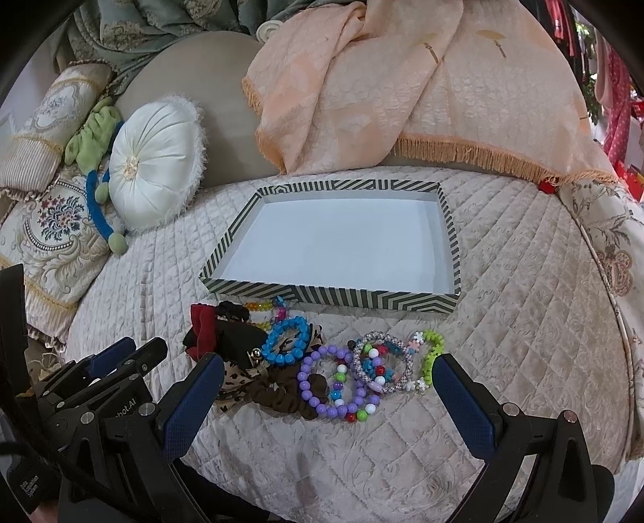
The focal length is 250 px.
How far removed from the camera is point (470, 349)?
0.218 m

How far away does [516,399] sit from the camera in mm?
170

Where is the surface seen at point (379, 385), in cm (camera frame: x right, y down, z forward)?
(4.8, 8.6, 20.1)

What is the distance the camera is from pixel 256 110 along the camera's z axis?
0.456 meters

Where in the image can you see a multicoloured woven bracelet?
(382,362)

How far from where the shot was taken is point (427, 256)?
303 mm

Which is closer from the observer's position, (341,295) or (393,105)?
(341,295)

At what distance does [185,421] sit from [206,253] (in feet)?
1.316

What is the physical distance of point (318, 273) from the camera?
0.322m

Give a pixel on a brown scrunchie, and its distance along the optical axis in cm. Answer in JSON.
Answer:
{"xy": [282, 396], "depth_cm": 20.3}

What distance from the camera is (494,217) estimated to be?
1.072 feet

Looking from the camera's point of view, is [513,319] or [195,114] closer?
[513,319]

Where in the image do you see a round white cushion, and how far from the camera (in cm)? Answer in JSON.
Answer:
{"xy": [155, 165], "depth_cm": 44.7}

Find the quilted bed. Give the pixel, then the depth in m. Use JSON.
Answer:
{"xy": [503, 322], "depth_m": 0.225}

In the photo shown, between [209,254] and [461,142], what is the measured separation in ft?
1.754

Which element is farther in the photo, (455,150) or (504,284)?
(455,150)

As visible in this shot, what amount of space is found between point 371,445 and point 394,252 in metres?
0.233

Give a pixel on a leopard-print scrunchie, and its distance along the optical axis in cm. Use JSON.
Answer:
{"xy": [238, 380], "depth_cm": 21.3}

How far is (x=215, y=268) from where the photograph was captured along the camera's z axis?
34.6 centimetres

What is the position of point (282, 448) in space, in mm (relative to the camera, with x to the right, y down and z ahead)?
(-39, 154, 197)

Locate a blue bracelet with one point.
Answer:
[287, 341]

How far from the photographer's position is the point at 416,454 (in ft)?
0.555

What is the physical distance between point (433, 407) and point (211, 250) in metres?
0.423
